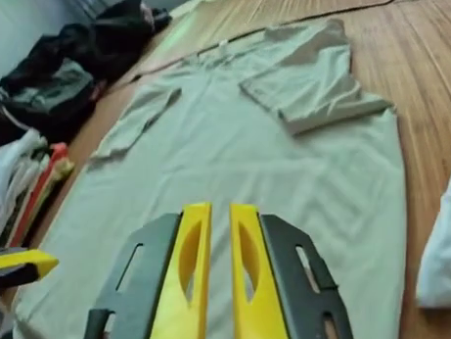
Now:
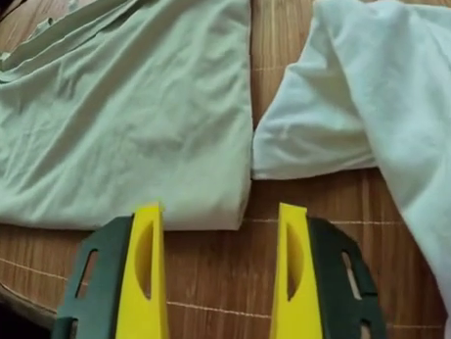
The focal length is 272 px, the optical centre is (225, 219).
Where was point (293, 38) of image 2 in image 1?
[437, 165]
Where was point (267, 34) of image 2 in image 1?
[412, 160]
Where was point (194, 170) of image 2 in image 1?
[359, 292]
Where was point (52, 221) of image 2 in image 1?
hidden
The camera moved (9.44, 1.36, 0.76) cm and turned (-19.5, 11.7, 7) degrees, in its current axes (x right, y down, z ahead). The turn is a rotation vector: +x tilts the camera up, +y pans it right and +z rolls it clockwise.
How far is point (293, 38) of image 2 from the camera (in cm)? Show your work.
In image 1: (437, 165)
Lens distortion: too large to triangulate
Depth ≈ 22.7 cm
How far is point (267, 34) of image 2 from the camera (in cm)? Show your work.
In image 1: (412, 160)
Lens distortion: too large to triangulate
Depth ≈ 23.7 cm
